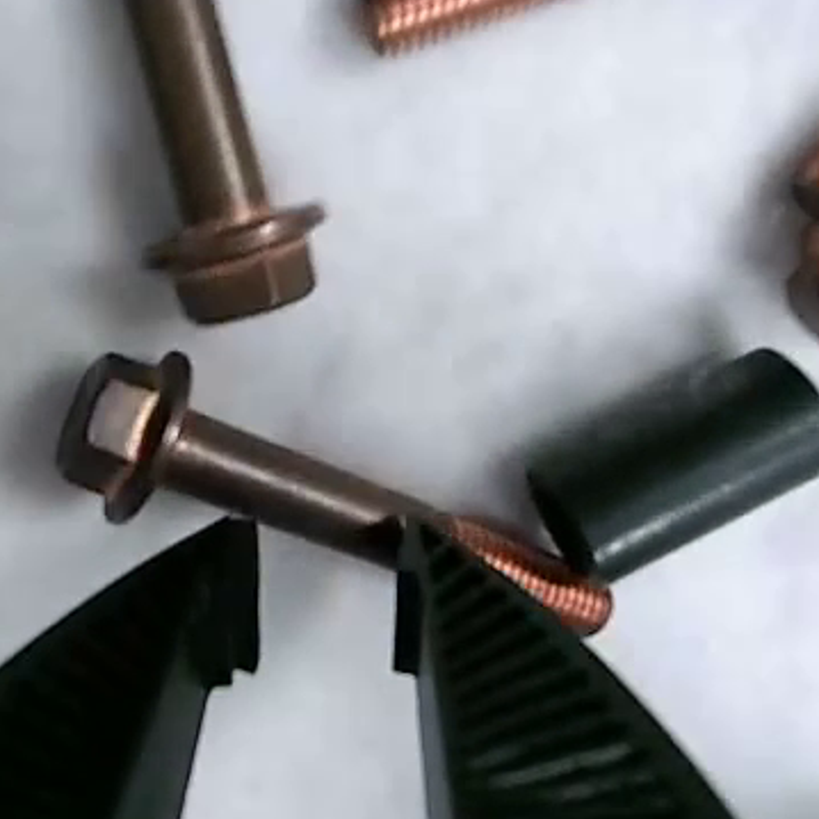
> Teleop here, how wide is the black sleeve so I can set the jaws? Tell me briefly.
0.7 inches
> How long is the black sleeve at its longest point? Tell me briefly.
close to 1.4 inches
> Could you tell me how far apart the black sleeve seen at (683, 457) and the bolt seen at (263, 471) really are? Tell me briefly.
approx 2.0 inches
